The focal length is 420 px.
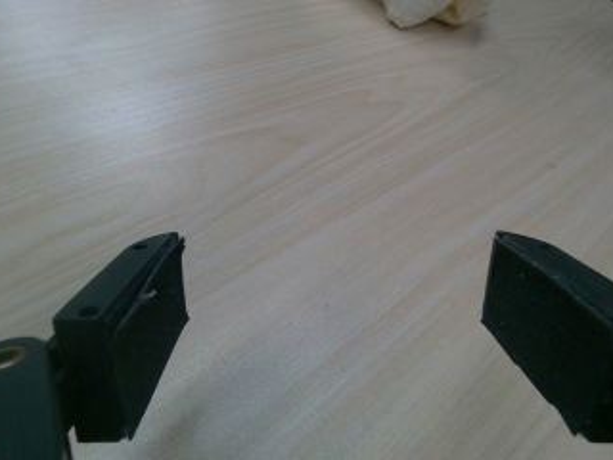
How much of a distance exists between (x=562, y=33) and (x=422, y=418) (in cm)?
40.6

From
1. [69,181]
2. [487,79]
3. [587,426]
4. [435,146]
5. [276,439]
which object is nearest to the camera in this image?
[587,426]

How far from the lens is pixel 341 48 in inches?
11.54

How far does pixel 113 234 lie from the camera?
0.16 m

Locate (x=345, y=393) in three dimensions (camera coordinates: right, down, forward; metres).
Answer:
(0.013, 0.054, 0.136)

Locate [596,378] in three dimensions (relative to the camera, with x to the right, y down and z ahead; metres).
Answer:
(0.047, 0.024, 0.068)

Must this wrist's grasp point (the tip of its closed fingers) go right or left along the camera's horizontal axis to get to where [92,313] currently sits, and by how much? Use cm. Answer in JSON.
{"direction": "left", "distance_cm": 4.1}

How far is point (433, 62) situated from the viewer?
0.30 metres

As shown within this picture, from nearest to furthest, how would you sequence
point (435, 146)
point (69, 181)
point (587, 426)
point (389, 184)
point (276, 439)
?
point (587, 426)
point (276, 439)
point (69, 181)
point (389, 184)
point (435, 146)

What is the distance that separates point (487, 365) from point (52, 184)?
18.6cm

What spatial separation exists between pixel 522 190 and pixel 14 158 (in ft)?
0.81

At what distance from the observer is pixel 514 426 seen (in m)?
0.14

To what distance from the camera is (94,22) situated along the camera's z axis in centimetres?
25.7

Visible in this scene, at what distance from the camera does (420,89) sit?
0.28m

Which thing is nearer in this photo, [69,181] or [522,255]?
[522,255]

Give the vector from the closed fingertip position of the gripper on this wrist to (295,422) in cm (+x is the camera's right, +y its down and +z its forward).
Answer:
(-1.0, 5.3, 1.5)

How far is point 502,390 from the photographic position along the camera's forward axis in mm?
148

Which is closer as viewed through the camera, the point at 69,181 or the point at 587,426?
the point at 587,426

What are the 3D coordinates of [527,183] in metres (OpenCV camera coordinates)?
(0.120, -0.026, 0.229)

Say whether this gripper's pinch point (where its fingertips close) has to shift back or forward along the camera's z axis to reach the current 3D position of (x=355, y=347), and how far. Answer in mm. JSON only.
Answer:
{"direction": "forward", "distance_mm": 35}

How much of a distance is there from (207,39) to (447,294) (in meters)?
0.22

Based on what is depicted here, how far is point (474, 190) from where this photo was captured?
0.22m

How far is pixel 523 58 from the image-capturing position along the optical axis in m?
0.34

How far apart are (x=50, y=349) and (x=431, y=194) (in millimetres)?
181

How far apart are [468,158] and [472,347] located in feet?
0.39

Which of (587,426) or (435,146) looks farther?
(435,146)

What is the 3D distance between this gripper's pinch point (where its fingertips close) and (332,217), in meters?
0.07
